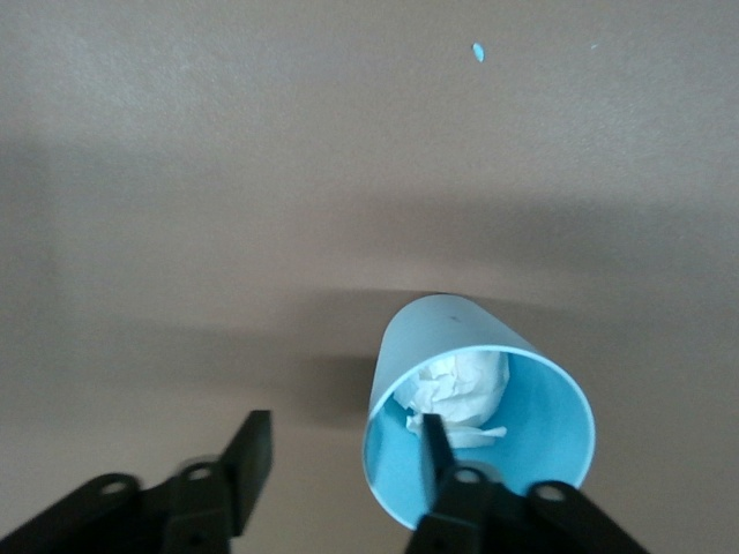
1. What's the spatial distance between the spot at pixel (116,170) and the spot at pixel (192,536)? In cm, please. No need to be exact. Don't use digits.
seventeen centimetres
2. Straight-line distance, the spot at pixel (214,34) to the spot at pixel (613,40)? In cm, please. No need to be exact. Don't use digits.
seventeen centimetres
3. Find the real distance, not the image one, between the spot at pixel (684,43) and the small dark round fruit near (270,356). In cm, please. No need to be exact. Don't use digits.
no small dark round fruit visible
